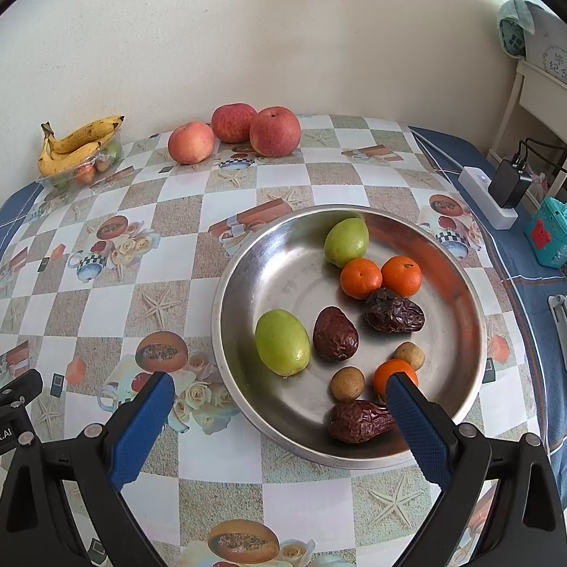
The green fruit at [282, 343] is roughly 4 cm across.
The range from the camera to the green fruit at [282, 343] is 18 cm.
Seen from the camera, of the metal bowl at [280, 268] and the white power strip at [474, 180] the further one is the white power strip.
